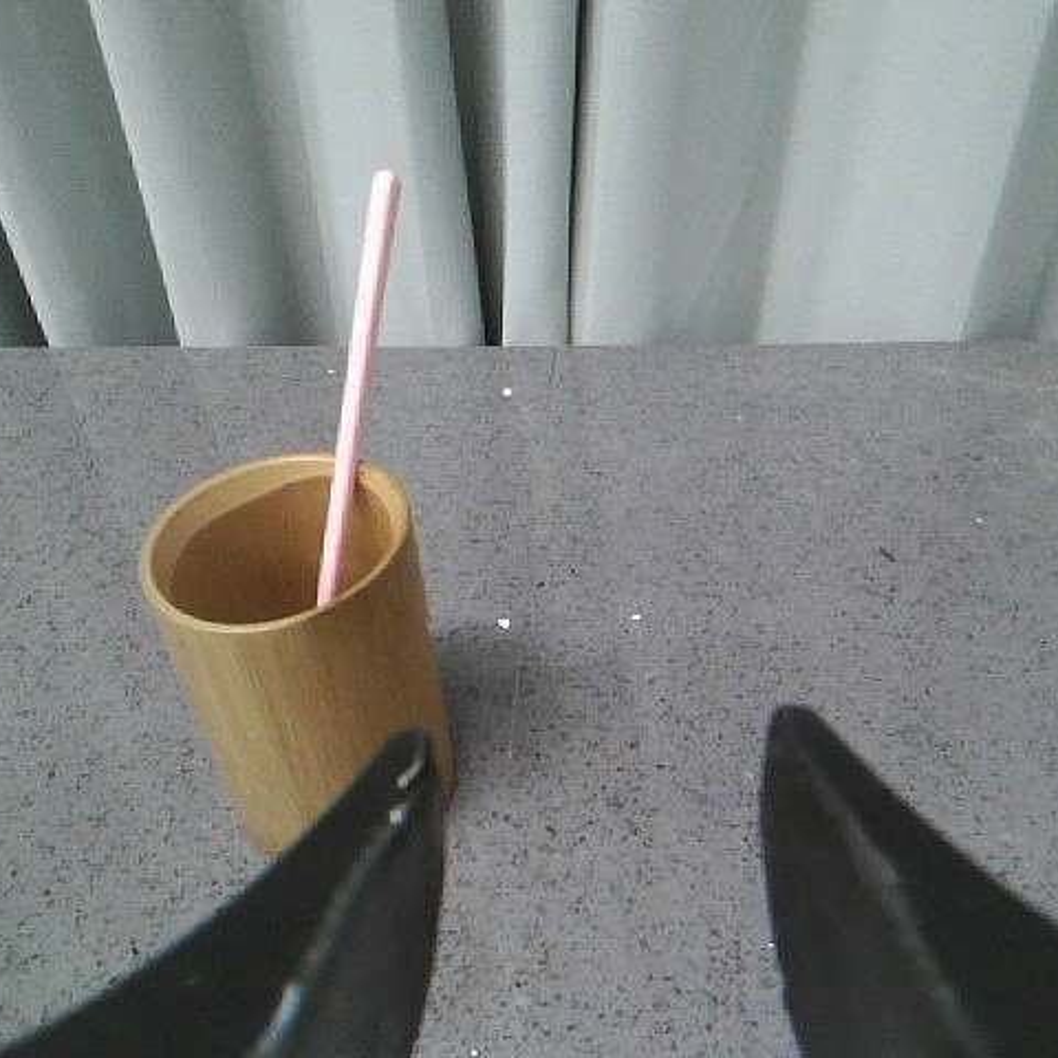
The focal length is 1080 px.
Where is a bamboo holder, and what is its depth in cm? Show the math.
Pixel: (298, 684)
Edges: (186, 686), (424, 599)
Span in pixels = √((424 - 186)² + (686 - 599)²) = 253 px
Physical span ≈ 7.3 cm
Distance = focal length · physical span / span in pixels = 1080 · 7.3 / 253 = 31.2 cm
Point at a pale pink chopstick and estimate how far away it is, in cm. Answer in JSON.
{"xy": [382, 214], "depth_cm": 34.2}
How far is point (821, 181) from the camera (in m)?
0.63
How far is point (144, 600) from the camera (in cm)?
49.5
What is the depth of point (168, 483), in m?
0.56
